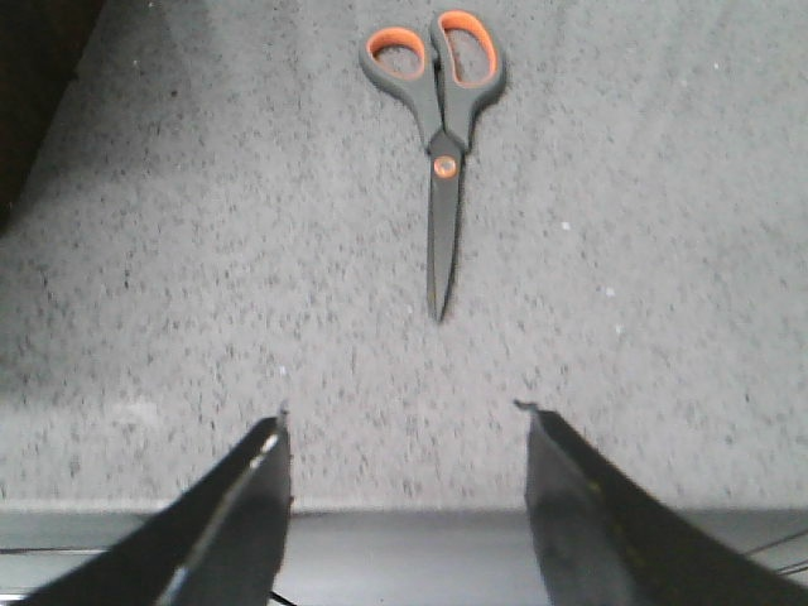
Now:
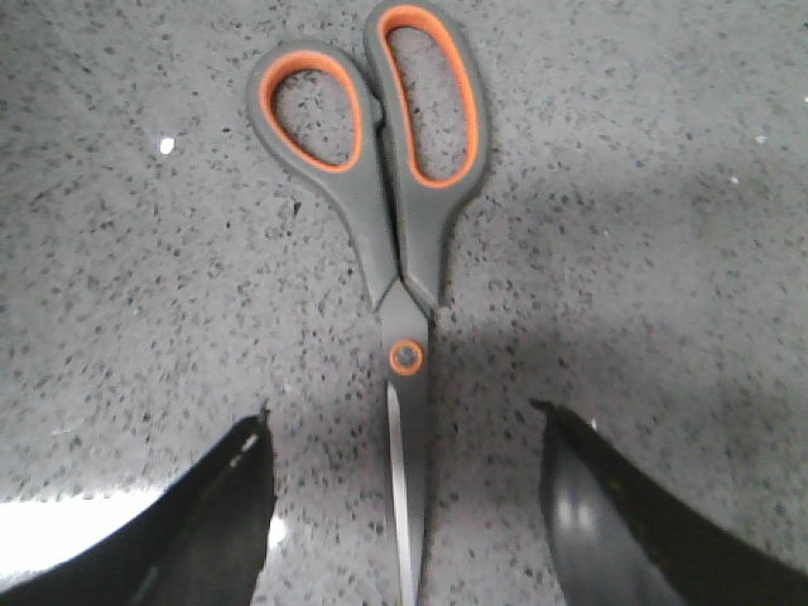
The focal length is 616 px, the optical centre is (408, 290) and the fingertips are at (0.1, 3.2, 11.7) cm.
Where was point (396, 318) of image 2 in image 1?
[440, 150]
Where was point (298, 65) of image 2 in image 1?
[390, 39]
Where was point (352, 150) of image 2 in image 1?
[418, 68]
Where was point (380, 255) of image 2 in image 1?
[432, 117]
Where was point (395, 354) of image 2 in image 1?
[438, 162]
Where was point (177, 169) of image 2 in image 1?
[313, 86]
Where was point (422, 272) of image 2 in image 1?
[458, 127]
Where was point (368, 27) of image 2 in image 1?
[432, 22]
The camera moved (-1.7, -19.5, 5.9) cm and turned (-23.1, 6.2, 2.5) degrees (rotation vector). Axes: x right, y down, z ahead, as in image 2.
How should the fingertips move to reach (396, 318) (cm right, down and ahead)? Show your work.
In image 1: (440, 150)
Lens distortion: small
Corrected for the turn = (440, 150) rotated by (23.1, -6.2, -2.5) degrees = (358, -156)
Parallax in y = -156 - 318 = -474 px
Pixels from centre = -156 - 290 = -446 px
Depth = (focal length * move down - pixels from centre * move ahead) / parallax = (616 * (-19.5) - (-446) * 5.9) / (-474) = (-12012 - (-2631.4)) / (-474) = -9380.6 / (-474) = 19.8 cm
Right of the camera = (x - centre x) * depth / focal length = (396 - 408) * 19.8 / 616 = -0.4 cm
Down from the camera = (y - centre y) * depth / focal length = (318 - 290) * 19.8 / 616 = 0.9 cm
Offset = (right, down, depth) - fingertips = (-0.4, 0.9, 19.8) - (0.1, 3.2, 11.7) = (-0.5, -2.3, 8.1) cm
Is that point where the fingertips would close? no
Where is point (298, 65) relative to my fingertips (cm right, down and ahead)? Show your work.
In image 1: (390, 39)
Lens distortion: small
Corrected for the turn = (390, 39) rotated by (23.1, -6.2, -2.5) degrees = (284, -335)
Parallax in y = -335 - 65 = -400 px
Pixels from centre = -335 - 290 = -625 px
Depth = (focal length * move down - pixels from centre * move ahead) / parallax = (616 * (-19.5) - (-625) * 5.9) / (-400) = (-12012 - (-3687.5)) / (-400) = -8324.5 / (-400) = 20.8 cm
Right of the camera = (x - centre x) * depth / focal length = (298 - 408) * 20.8 / 616 = -3.7 cm
Down from the camera = (y - centre y) * depth / focal length = (65 - 290) * 20.8 / 616 = -7.6 cm
Offset = (right, down, depth) - fingertips = (-3.7, -7.6, 20.8) - (0.1, 3.2, 11.7) = (-3.8, -10.8, 9.1) cm
Is that point where the fingertips would close? no
